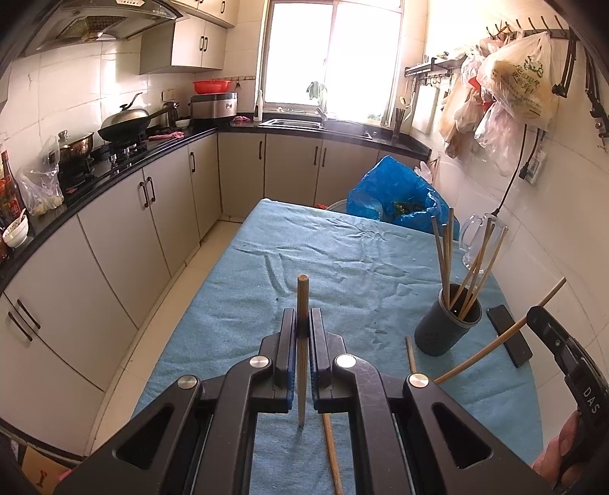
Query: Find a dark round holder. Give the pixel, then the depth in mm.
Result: [445, 328], 281mm
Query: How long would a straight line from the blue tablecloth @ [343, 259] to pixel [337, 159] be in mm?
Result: about 1120mm
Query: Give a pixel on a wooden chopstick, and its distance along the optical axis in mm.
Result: [303, 289], 116mm
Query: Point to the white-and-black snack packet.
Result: no white-and-black snack packet visible
